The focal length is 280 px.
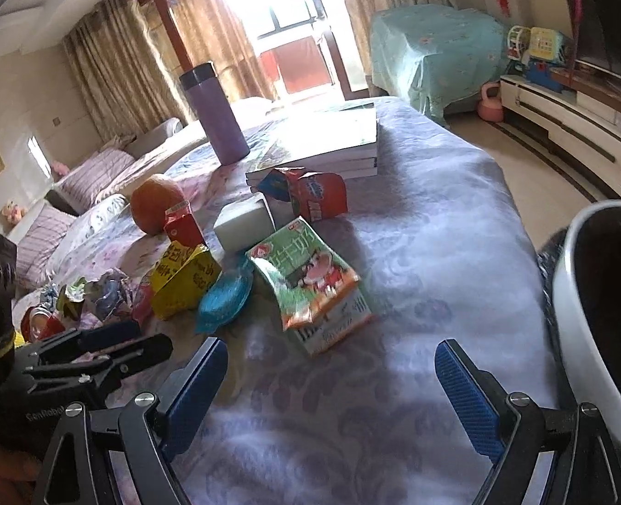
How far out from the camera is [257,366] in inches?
6.44

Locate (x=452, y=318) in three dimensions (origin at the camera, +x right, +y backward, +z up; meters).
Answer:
(0.076, -0.137, -0.036)

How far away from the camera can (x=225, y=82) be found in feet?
9.958

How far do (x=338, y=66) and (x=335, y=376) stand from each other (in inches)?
103.17

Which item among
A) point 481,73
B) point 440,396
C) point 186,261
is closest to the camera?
point 440,396

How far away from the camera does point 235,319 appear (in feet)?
0.644

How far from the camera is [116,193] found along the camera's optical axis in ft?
5.249

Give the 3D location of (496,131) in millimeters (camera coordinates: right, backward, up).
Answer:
(1017, -1236, 690)

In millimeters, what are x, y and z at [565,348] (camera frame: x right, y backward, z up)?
(122, -90, -45)

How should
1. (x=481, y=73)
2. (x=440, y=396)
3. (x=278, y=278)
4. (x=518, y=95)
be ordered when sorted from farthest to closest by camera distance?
(x=481, y=73), (x=518, y=95), (x=278, y=278), (x=440, y=396)

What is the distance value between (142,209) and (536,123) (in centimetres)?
159.9

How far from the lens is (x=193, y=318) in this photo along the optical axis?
0.214 meters

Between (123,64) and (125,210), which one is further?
(123,64)

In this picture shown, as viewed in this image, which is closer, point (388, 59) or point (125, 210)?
point (125, 210)

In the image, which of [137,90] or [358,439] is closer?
[358,439]

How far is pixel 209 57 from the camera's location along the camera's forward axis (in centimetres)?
277.0

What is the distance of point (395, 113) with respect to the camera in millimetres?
398

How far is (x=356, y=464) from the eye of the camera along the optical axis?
0.104 metres

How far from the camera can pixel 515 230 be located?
0.533 feet

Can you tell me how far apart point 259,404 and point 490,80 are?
184.1 cm

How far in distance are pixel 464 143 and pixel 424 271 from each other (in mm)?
201

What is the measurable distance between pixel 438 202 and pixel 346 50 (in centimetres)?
246.0

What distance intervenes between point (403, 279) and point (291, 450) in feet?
0.390
